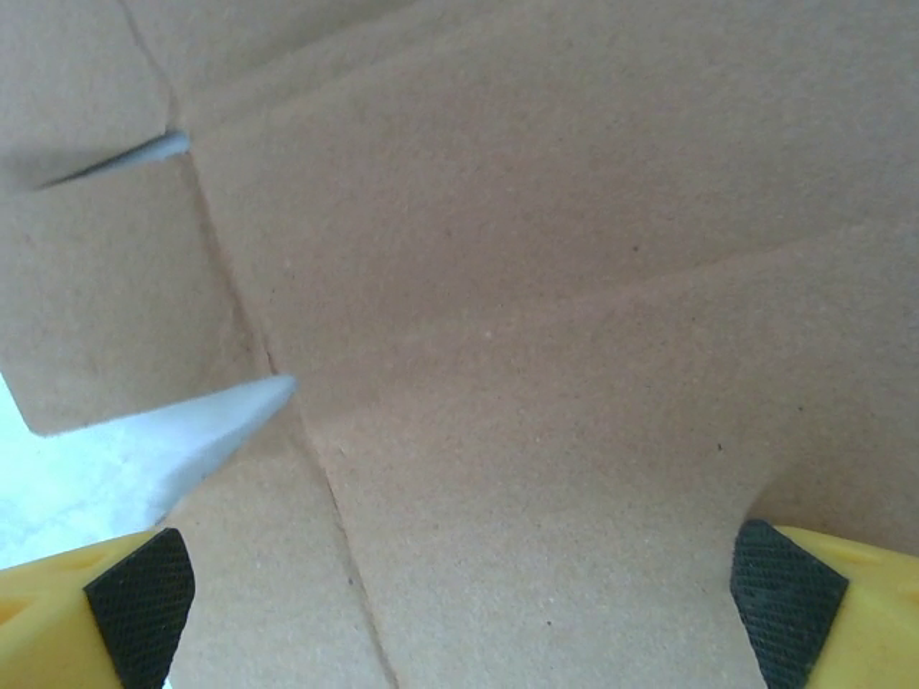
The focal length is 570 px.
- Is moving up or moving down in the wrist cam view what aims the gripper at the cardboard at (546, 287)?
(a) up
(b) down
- (a) up
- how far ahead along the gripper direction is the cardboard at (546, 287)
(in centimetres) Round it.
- 2 cm.
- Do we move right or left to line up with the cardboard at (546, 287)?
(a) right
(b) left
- (a) right
